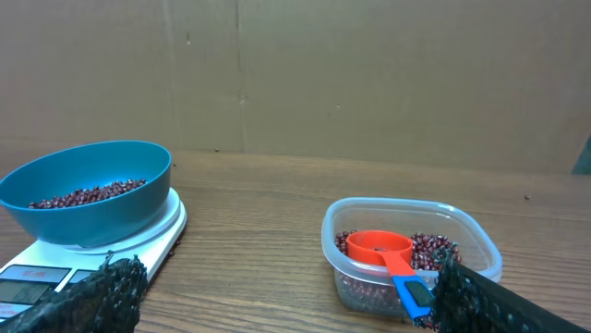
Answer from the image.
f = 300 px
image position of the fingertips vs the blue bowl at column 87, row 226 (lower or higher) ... Lower.
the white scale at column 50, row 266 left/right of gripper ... Left.
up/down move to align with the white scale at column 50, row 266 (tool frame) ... 15.6 cm down.
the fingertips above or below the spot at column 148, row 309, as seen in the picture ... Above.
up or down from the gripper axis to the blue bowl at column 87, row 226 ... Down.
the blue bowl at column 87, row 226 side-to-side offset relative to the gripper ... 19.9 cm left.
